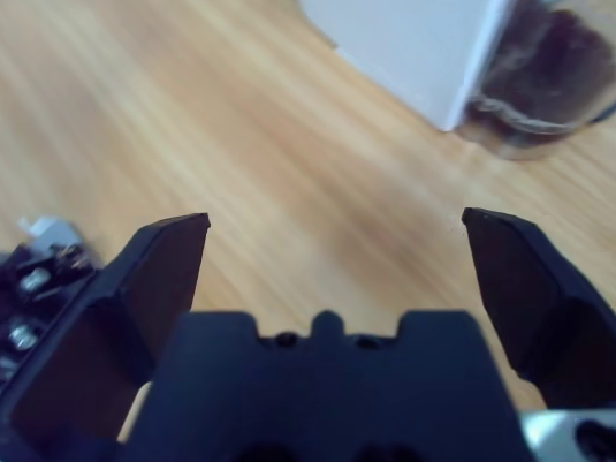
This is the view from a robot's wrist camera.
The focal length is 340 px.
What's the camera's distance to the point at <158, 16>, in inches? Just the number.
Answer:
13.6
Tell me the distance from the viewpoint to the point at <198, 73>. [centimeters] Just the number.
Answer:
32.0
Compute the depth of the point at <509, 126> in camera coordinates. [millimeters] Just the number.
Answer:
211
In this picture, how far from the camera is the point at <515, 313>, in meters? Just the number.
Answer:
0.086
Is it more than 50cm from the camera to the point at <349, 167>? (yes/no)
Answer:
no
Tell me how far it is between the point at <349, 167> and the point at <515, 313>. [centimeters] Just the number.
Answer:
19.8
